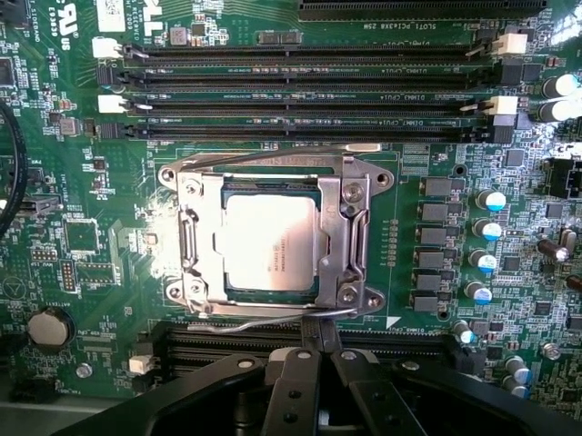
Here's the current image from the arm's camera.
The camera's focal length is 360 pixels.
[request] closer one? the cpu at (271, 242) / pixel (66, 409)
[reply] the cpu at (271, 242)
[request] Would the metal load plate at (356, 227) be more than 10 centimeters from the camera in this shot?
[reply] yes
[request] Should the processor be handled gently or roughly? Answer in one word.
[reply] Gently
[request] I'd like to know the distance between the metal load plate at (356, 227) and the cpu at (271, 242).
[reply] approx. 3.7 centimeters
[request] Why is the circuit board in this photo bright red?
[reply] It's actually green.
[request] Looking at this photo, is pixel (337, 351) or pixel (225, 81) farther from where the picture was taken?
[reply] pixel (225, 81)
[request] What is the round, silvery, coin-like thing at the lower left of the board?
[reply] It is a coin cell battery.
